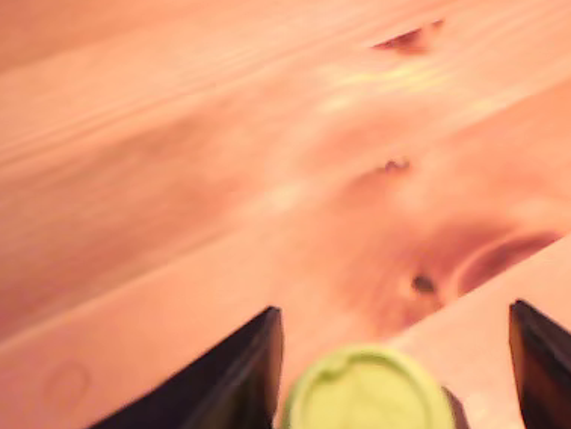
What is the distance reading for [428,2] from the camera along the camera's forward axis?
241 millimetres

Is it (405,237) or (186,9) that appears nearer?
(405,237)

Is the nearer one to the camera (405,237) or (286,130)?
(405,237)

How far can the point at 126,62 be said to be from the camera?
0.23m

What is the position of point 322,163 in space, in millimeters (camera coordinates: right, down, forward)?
(10, -14, 195)

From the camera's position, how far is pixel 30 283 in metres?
0.18

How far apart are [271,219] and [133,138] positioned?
0.05m

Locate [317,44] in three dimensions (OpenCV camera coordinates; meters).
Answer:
(0.011, -0.058, 0.229)

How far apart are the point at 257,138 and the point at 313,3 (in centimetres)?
6.9

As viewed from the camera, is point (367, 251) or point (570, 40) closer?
point (367, 251)

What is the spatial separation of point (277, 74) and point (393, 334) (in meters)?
0.10

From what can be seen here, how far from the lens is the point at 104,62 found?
0.23m

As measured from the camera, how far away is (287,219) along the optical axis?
0.602 feet

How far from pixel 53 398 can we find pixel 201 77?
0.350 feet

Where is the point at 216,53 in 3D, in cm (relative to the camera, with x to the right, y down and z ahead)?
(-2.2, -5.3, 22.8)

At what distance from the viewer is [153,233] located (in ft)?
0.60

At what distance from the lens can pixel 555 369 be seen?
0.10 metres

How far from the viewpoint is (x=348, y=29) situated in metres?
0.23

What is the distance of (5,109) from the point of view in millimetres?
216

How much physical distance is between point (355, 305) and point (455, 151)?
6.0 cm

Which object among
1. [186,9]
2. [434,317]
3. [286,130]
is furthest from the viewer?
[186,9]

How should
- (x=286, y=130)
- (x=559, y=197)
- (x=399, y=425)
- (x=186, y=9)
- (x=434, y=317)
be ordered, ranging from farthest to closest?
(x=186, y=9) → (x=286, y=130) → (x=559, y=197) → (x=434, y=317) → (x=399, y=425)
